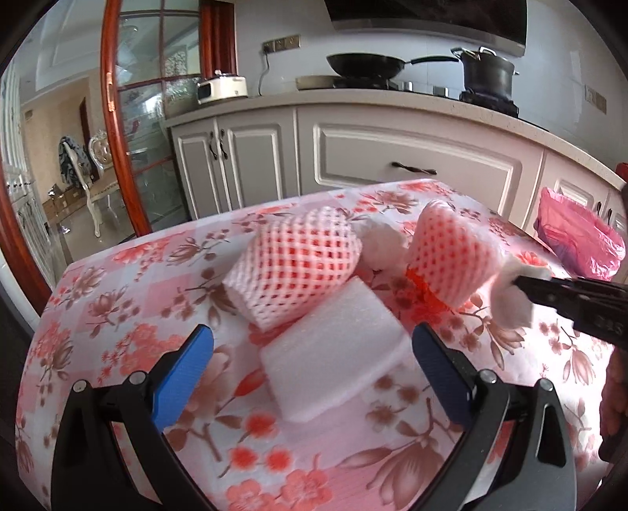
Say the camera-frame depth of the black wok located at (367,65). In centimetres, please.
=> 63.2
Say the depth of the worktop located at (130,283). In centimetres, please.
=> 24.2
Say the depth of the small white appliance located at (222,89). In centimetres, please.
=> 96.3
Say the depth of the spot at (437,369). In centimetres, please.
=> 8.4
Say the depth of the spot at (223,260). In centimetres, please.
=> 27.3
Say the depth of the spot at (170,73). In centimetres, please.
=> 93.8
